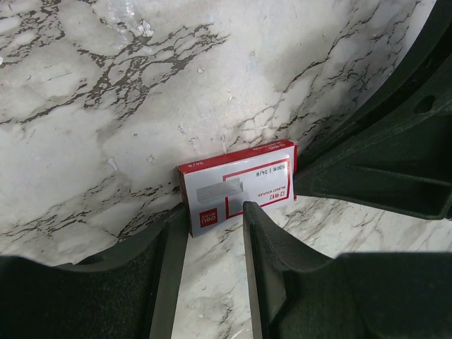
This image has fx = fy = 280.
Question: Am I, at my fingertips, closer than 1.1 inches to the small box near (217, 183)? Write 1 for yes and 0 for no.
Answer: 1

